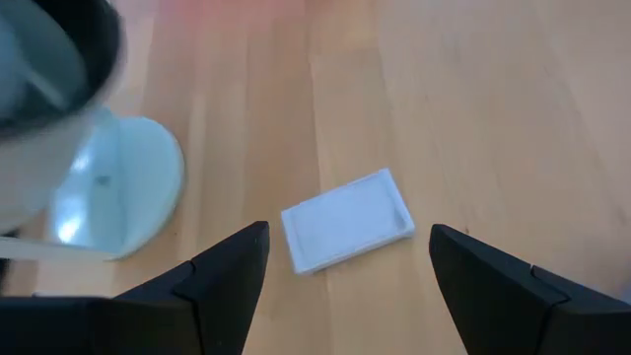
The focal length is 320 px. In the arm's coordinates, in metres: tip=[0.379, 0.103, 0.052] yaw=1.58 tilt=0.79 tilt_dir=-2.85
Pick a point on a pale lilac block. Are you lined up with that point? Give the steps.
Pale lilac block: at (347, 221)
Going straight down, the gripper lands at: (371, 263)
Error right in the picture ≈ -0.008 m
Error up in the picture ≈ 0.019 m
Picture right, in the arm's axes = (cos(yaw), sin(yaw)) = (cos(1.58), sin(1.58)) = (-0.009, 1.000)
Picture up, in the arm's axes = (-sin(yaw), cos(yaw)) = (-1.000, -0.009)
Move = error right × picture right + error up × picture up = -0.008 × (-0.009, 1.000) + 0.019 × (-1.000, -0.009) = (-0.019, -0.008) m
Goal = tip + move = (0.379, 0.103) + (-0.019, -0.008) = (0.360, 0.095) m
Length of the move = √((-0.019)² + (-0.008)²) = 0.021 m
Lined up (within 0.02 m)? 0.021 ≥ 0.02, so no
